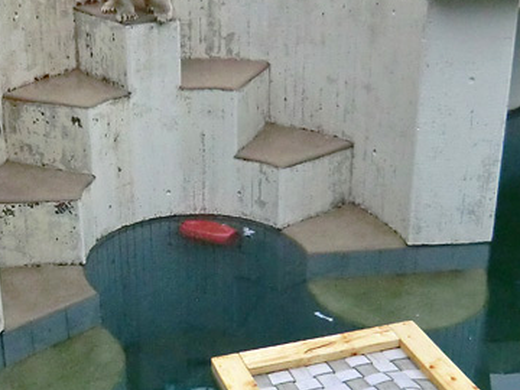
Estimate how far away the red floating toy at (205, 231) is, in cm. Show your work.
Opposite edges: (179, 226), (239, 237)
Physical size ~ 40.4 cm
Apparent size = sqrt((239 - 179)**2 + (237 - 226)**2) = 61 px
Focal length ~ 930 px
Distance = focal length * physical size / apparent size = 930 * 40.4 / 61 = 615.9 cm
